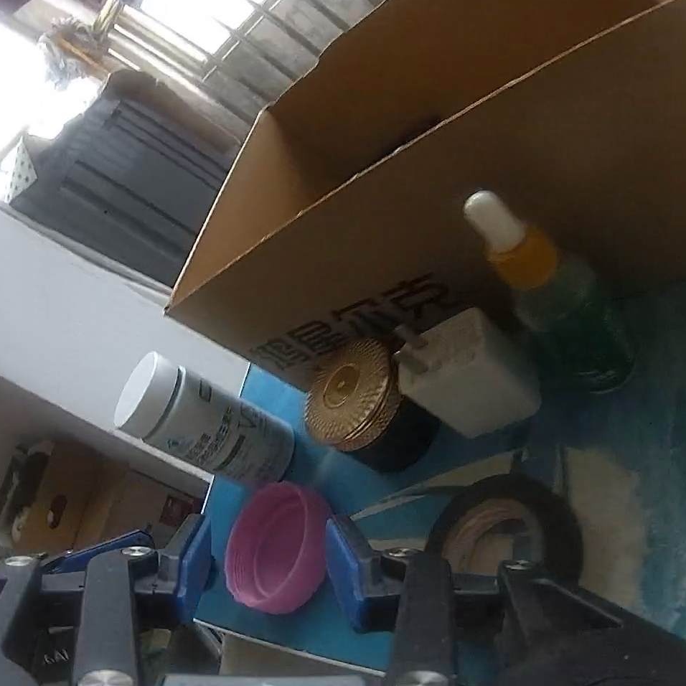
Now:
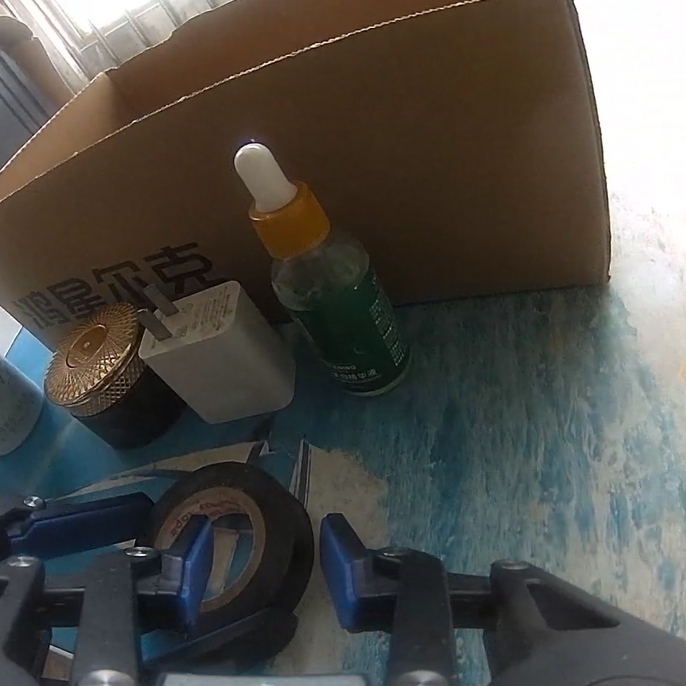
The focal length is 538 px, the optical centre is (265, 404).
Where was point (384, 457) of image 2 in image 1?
[632, 449]
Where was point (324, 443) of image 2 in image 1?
[579, 444]
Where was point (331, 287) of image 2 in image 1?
[569, 307]
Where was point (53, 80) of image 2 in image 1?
[190, 115]
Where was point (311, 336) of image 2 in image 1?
[555, 350]
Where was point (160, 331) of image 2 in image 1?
[416, 365]
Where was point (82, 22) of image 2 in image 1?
[195, 52]
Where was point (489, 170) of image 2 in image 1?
[676, 168]
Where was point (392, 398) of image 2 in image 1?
[630, 391]
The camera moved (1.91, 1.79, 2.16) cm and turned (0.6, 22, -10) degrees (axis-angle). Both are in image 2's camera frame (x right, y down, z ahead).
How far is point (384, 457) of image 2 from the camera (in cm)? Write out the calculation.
Match in image 1: (632, 449)
Lens distortion: too large to triangulate
Estimated depth ~ 18.0 cm
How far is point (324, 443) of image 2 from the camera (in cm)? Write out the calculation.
Match in image 1: (579, 444)
Lens distortion: too large to triangulate
Estimated depth ~ 19.6 cm
